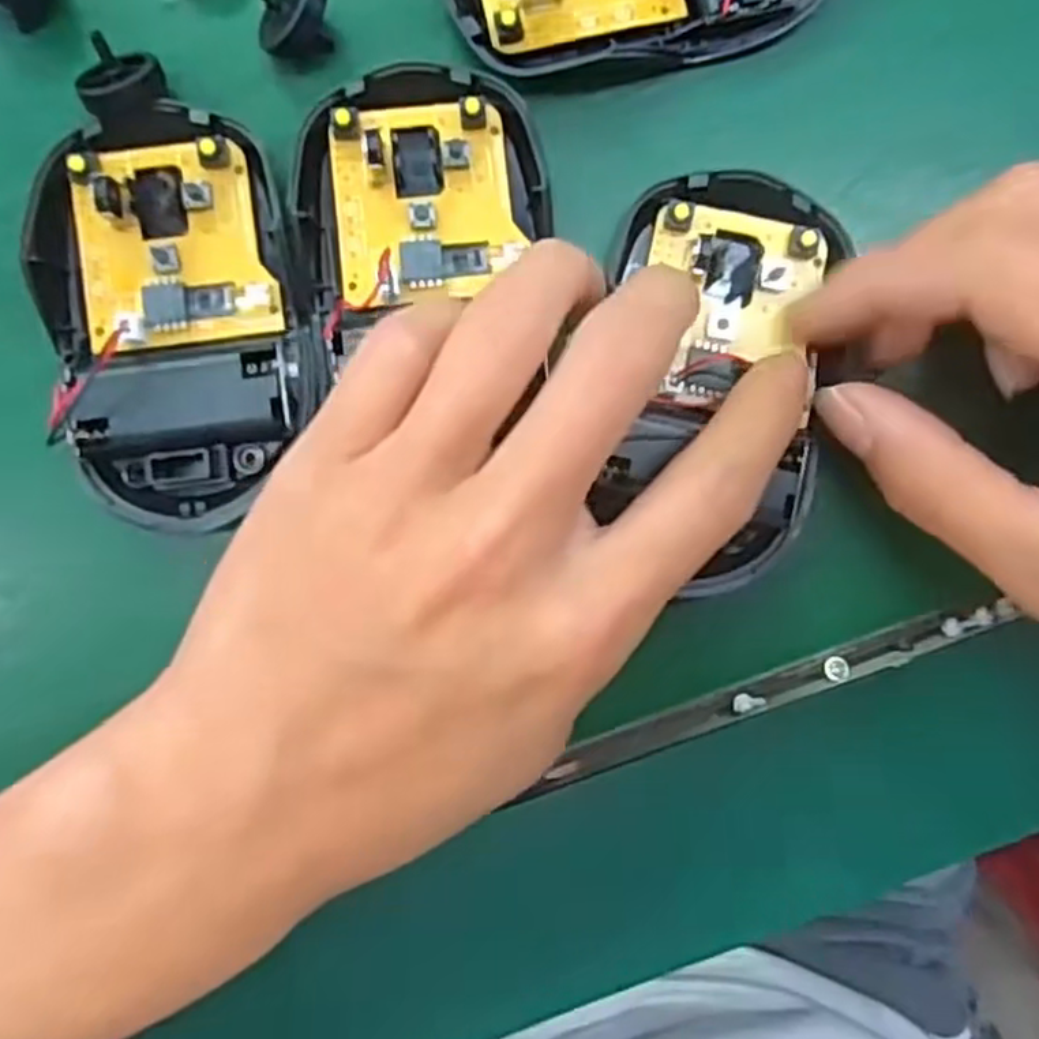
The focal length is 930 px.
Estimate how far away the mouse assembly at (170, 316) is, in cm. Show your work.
Edge pixels: (159, 100), (226, 530)
Real size ≈ 10.3 cm
Apparent size = √((226 − 159)² + (530 − 100)²) = 435 px
Distance = focal length × real size / apparent size = 930 × 10.3 / 435 = 22.0 cm
